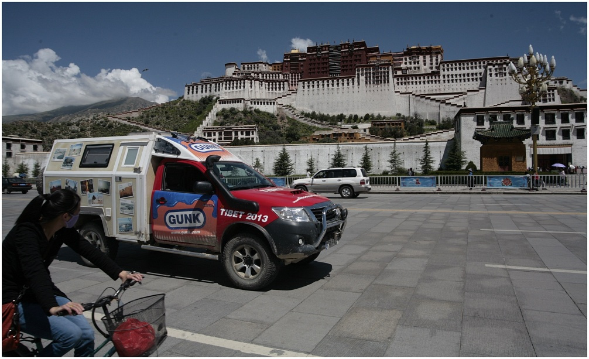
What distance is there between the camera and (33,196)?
83.5 ft

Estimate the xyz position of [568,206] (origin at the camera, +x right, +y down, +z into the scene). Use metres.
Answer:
(11.82, 1.16, 16.75)

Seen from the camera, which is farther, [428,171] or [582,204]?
[428,171]

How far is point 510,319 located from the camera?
4.55 m

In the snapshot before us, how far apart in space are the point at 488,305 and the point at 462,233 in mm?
5471

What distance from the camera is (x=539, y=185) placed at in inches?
1099

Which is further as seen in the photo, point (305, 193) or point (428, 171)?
point (428, 171)

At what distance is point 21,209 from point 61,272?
12.5 meters

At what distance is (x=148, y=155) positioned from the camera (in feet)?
21.7

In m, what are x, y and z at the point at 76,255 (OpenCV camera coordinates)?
(-4.76, 1.65, 8.48)

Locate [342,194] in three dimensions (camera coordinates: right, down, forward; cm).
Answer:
(287, 90, 2306)

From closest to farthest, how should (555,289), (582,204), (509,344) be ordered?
(509,344), (555,289), (582,204)

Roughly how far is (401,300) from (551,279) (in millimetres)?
2749

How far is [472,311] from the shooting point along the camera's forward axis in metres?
4.82

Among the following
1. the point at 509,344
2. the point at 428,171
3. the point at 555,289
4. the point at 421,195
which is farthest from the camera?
the point at 428,171

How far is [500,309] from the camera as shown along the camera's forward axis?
16.0 feet

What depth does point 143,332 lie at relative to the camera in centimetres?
278

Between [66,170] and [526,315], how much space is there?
26.0 ft

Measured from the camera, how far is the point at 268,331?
14.2ft

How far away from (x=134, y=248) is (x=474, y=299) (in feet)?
23.7

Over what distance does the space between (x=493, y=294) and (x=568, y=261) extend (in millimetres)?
2871

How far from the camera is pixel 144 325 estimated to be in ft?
9.09
